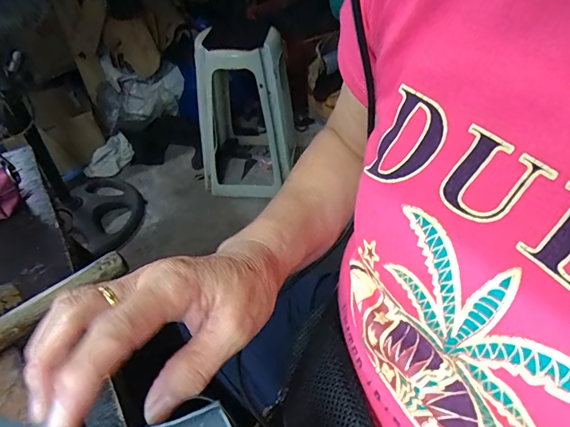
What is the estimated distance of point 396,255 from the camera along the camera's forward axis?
0.22 m

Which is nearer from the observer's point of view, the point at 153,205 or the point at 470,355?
the point at 470,355

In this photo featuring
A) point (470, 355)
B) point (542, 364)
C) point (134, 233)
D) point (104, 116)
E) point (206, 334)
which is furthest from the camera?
point (104, 116)

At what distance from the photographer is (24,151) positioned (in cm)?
54.1

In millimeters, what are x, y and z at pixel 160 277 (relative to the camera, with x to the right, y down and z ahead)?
(-64, 33, 213)

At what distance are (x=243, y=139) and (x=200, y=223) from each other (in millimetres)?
453

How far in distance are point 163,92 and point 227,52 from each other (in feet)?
2.11

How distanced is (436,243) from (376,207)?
0.04 meters

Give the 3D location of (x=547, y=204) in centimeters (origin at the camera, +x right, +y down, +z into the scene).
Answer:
(10.3, -0.4, 16.3)

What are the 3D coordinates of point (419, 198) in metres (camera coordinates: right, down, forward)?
(0.067, -0.008, 0.207)

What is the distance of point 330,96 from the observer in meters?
1.71

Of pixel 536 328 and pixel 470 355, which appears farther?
pixel 470 355

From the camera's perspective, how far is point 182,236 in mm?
1482

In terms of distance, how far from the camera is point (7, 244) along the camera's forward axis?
0.42 m

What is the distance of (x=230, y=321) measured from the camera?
22.4 centimetres

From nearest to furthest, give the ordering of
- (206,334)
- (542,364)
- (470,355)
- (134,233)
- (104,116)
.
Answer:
(542,364) → (470,355) → (206,334) → (134,233) → (104,116)

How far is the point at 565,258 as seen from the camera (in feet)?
0.52

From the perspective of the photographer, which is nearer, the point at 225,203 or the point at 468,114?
the point at 468,114

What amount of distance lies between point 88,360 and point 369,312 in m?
0.15

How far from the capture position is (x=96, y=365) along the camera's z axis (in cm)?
17.3

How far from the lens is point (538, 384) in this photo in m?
0.16

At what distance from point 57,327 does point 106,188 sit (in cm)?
155.7

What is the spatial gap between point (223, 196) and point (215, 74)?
467 millimetres
